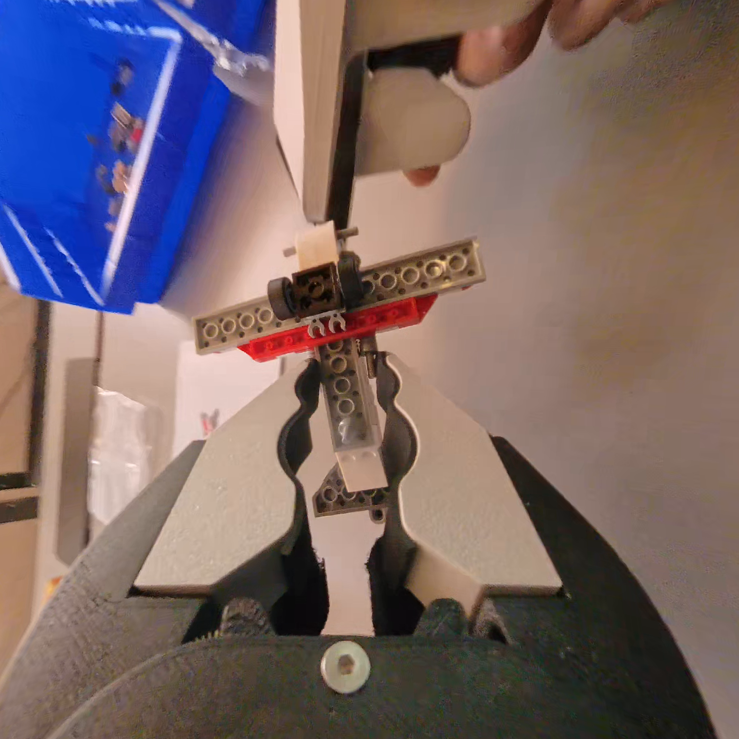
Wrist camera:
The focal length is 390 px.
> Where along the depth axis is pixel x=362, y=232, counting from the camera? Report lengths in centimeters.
Somewhere near 23.2 cm.
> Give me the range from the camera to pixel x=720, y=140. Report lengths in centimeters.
Around 14.8 cm.
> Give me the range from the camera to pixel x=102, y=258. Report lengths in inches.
About 15.9 in from the camera.
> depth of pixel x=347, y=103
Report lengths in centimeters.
About 15.9 cm from the camera.
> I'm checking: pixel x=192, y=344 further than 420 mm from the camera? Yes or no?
no
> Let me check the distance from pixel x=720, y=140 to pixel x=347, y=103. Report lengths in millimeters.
Approximately 130 mm.
